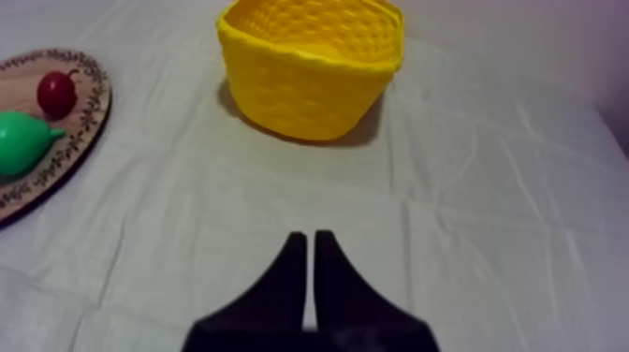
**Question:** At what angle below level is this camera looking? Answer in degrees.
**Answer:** 48

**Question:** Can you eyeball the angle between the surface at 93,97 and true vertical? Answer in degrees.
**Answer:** 85

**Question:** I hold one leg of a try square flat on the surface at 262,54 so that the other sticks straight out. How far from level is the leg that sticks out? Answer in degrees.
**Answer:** 6

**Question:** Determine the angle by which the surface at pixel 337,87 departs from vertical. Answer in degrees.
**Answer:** 9

